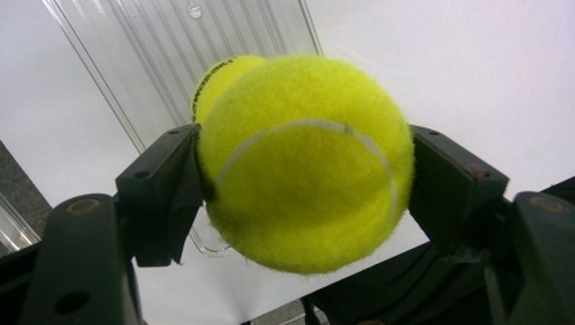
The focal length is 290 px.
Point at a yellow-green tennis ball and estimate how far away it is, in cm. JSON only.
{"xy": [305, 144], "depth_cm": 7.8}
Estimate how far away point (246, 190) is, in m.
0.084
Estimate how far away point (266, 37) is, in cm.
19.9
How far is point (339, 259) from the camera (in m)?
0.086
